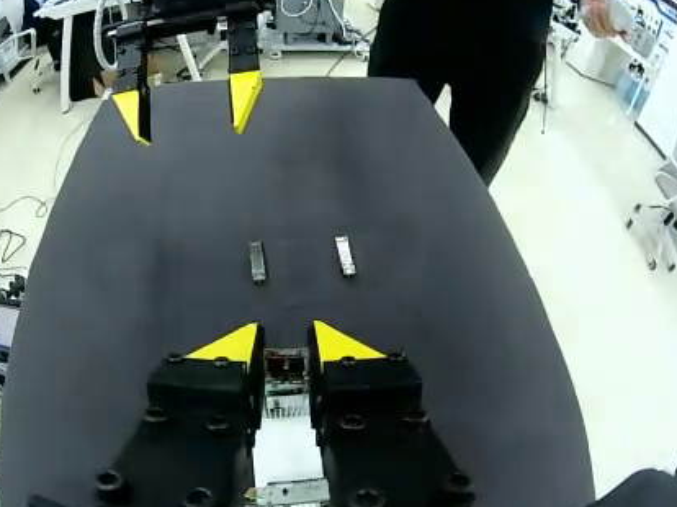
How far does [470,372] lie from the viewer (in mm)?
346

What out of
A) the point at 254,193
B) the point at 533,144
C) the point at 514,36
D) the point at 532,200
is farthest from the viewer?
the point at 533,144

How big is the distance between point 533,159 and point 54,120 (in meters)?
3.203

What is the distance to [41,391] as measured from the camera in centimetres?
25.7

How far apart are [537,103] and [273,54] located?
85.90 inches

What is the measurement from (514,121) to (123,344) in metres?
0.892

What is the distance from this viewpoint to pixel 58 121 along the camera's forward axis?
1628mm

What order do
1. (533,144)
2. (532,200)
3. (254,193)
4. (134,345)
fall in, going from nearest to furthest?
(134,345)
(254,193)
(532,200)
(533,144)

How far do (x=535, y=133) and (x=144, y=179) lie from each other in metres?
2.457

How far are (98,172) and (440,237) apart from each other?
20.45 inches

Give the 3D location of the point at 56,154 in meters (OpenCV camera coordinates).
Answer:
(-1.642, -0.524, 1.466)

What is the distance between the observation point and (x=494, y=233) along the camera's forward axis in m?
0.456

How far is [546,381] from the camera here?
1.117 ft

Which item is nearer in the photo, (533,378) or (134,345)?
(134,345)

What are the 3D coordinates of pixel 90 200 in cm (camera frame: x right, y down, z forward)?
(-36.0, -6.7, 40.8)

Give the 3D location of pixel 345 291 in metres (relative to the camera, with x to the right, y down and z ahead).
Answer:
(0.009, 0.043, 0.387)

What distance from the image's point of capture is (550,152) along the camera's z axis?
196.2cm

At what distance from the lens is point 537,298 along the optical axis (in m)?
0.403

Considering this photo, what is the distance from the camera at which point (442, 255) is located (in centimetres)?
42.8

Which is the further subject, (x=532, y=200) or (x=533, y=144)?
(x=533, y=144)

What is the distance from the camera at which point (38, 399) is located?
0.823 ft

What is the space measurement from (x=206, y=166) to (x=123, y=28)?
298mm

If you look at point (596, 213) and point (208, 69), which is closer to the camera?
point (596, 213)
